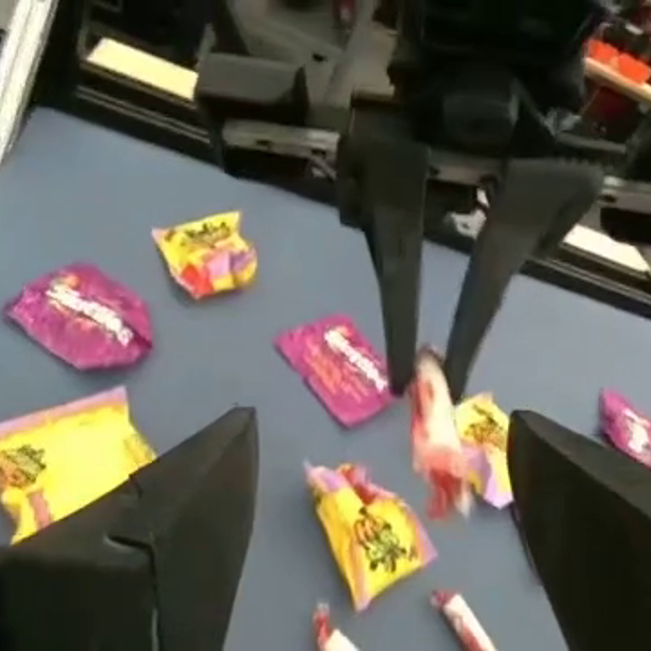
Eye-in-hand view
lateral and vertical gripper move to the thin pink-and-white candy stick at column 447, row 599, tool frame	Right by 5 cm, then down by 19 cm.
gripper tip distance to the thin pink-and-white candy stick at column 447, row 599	24 cm.
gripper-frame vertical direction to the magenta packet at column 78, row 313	Down.
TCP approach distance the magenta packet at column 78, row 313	23 cm.
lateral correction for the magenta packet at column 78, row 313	Left.
